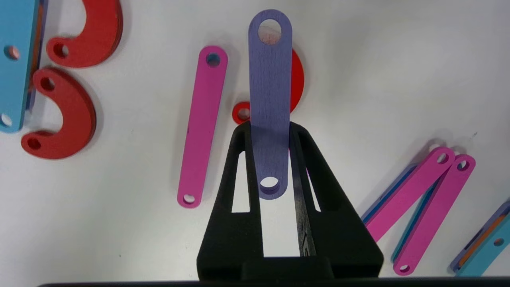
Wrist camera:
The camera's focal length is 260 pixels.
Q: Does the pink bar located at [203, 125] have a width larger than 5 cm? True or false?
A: false
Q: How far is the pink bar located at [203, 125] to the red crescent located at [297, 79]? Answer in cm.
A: 7.7 cm
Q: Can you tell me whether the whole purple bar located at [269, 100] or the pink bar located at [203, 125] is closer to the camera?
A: the whole purple bar
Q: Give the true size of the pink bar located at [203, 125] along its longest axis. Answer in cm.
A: 13.0 cm
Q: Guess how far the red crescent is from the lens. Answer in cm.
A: 18.7 cm
